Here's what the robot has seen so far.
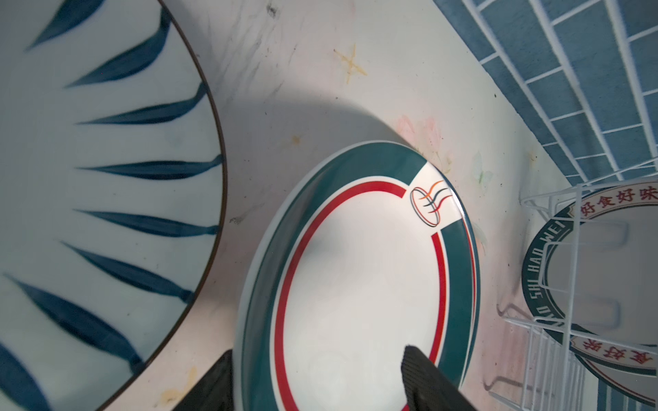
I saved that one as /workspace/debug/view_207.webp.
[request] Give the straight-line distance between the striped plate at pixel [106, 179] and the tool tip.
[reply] 11.3 centimeters.
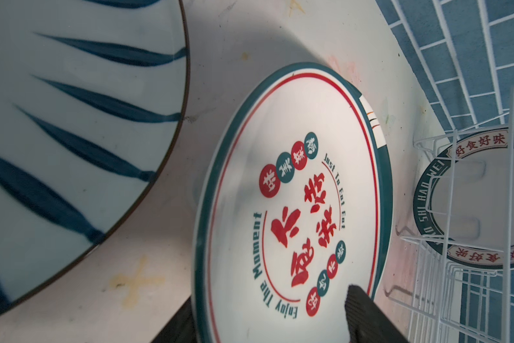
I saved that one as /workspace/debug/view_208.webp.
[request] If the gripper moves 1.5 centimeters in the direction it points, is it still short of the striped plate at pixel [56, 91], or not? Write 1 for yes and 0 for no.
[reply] 1
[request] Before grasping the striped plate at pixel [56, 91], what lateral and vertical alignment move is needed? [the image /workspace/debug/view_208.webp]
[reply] Move 8.8 centimeters to the left and 7.5 centimeters up.
